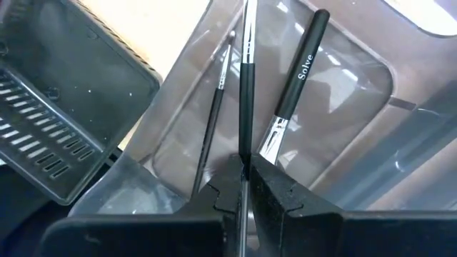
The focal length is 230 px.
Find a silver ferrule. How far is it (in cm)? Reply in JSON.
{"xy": [272, 141], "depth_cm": 17.0}
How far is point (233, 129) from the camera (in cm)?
18.3
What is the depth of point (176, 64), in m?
0.173
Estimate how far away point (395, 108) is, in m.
0.160
